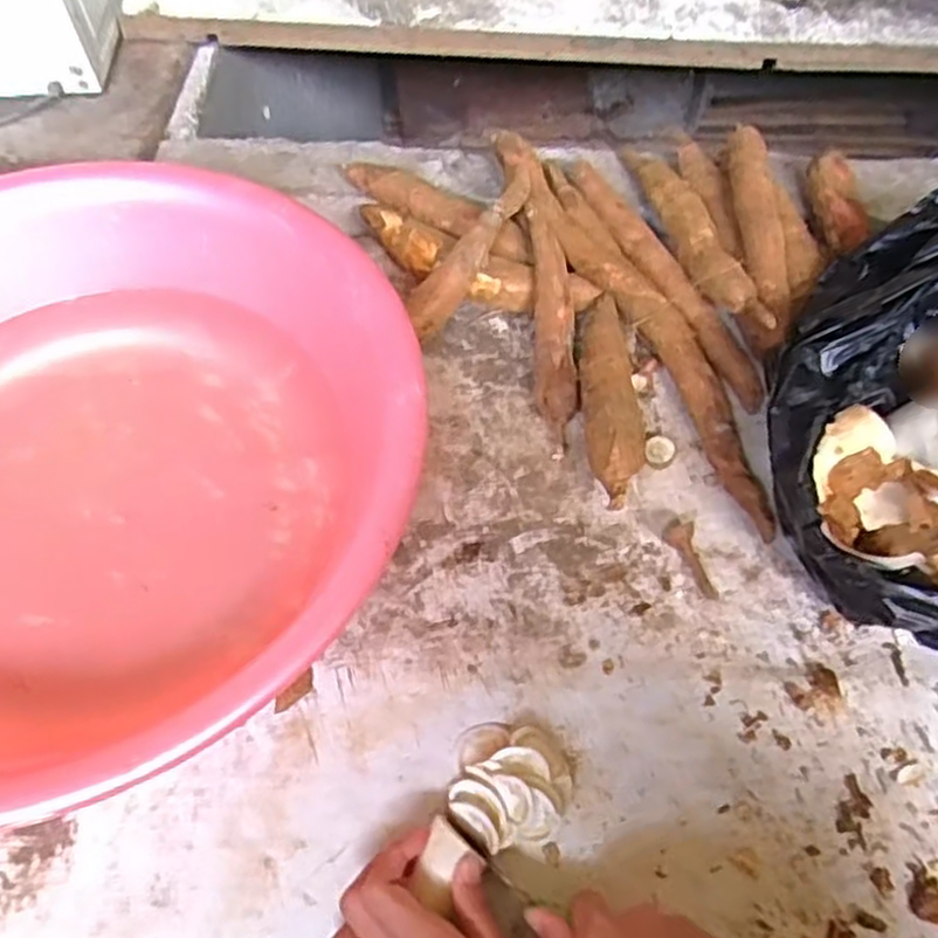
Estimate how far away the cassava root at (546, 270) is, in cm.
63.3
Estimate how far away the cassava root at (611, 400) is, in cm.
57.7
